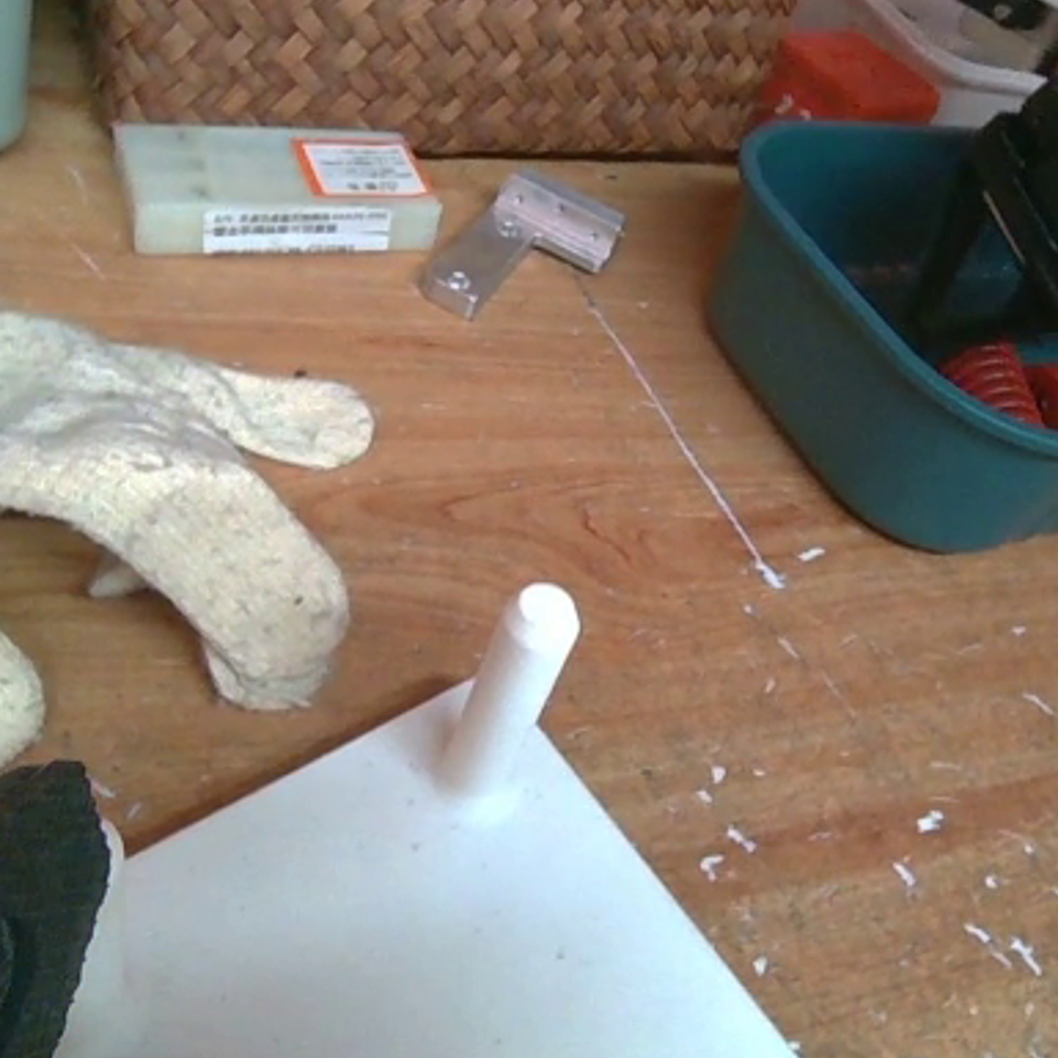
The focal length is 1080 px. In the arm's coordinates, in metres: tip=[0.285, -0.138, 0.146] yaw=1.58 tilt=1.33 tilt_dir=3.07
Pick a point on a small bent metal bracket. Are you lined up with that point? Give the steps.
Small bent metal bracket: pixel (518, 237)
Spot straight below the gripper: below the picture
Gap right in the picture ≈ 0.000 m
Gap up in the picture ≈ 0.284 m
Picture right, in the arm's axes = (cos(yaw), sin(yaw)) = (cos(1.58), sin(1.58)) = (-0.009, 1.000)
Picture up, in the arm's axes = (-sin(yaw), cos(yaw)) = (-1.000, -0.009)
Move = gap right · picture right + gap up · picture up = 0.000 · (-0.009, 1.000) + 0.284 · (-1.000, -0.009) = (-0.284, -0.003) m
New position = tip + move = (0.285, -0.138) + (-0.284, -0.003) = (0.001, -0.141) m
Length of the move = √((-0.284)² + (-0.003)²) = 0.284 m
Lined up (within 0.02 m)? 0.284 ≥ 0.02, so no
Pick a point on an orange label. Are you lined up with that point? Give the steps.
Orange label: pixel (364, 169)
Spot straight below the gripper: below the picture
Gap right in the picture ≈ -0.056 m
Gap up in the picture ≈ 0.286 m
Picture right, in the arm's axes = (cos(yaw), sin(yaw)) = (cos(1.58), sin(1.58)) = (-0.009, 1.000)
Picture up, in the arm's axes = (-sin(yaw), cos(yaw)) = (-1.000, -0.009)
Move = gap right · picture right + gap up · picture up = -0.056 · (-0.009, 1.000) + 0.286 · (-1.000, -0.009) = (-0.285, -0.059) m
New position = tip + move = (0.285, -0.138) + (-0.285, -0.059) = (0.000, -0.197) m
Length of the move = √((-0.285)² + (-0.059)²) = 0.291 m
Lined up (within 0.02 m)? 0.291 ≥ 0.02, so no
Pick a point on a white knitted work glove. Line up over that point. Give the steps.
White knitted work glove: pixel (9, 493)
Spot straight below the gripper: below the picture
Gap right in the picture ≈ -0.093 m
Gap up in the picture ≈ 0.095 m
Picture right, in the arm's axes = (cos(yaw), sin(yaw)) = (cos(1.58), sin(1.58)) = (-0.009, 1.000)
Picture up, in the arm's axes = (-sin(yaw), cos(yaw)) = (-1.000, -0.009)
Move = gap right · picture right + gap up · picture up = -0.093 · (-0.009, 1.000) + 0.095 · (-1.000, -0.009) = (-0.094, -0.094) m
New position = tip + move = (0.285, -0.138) + (-0.094, -0.094) = (0.191, -0.232) m
Length of the move = √((-0.094)² + (-0.094)²) = 0.133 m
Lined up already (within 0.02 m)? 0.133 ≥ 0.02, so no
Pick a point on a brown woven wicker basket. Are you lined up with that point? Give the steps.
Brown woven wicker basket: pixel (449, 26)
Spot straight below the gripper: below the picture
Gap right in the picture ≈ -0.040 m
Gap up in the picture ≈ 0.319 m
Picture right, in the arm's axes = (cos(yaw), sin(yaw)) = (cos(1.58), sin(1.58)) = (-0.009, 1.000)
Picture up, in the arm's axes = (-sin(yaw), cos(yaw)) = (-1.000, -0.009)
Move = gap right · picture right + gap up · picture up = -0.040 · (-0.009, 1.000) + 0.319 · (-1.000, -0.009) = (-0.319, -0.043) m
New position = tip + move = (0.285, -0.138) + (-0.319, -0.043) = (-0.034, -0.181) m
Length of the move = √((-0.319)² + (-0.043)²) = 0.322 m
Lined up (within 0.02 m)? 0.322 ≥ 0.02, so no
